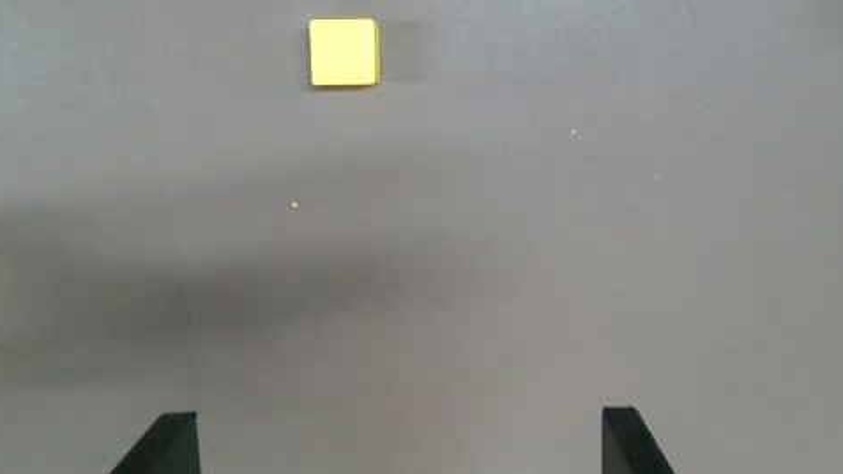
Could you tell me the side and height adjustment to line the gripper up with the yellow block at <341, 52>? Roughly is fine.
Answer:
Go 7 centimeters to the left and 11 centimeters up.
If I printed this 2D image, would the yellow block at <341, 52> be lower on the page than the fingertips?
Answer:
No.
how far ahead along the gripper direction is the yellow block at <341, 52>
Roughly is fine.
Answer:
The yellow block at <341, 52> is 38 centimeters ahead.
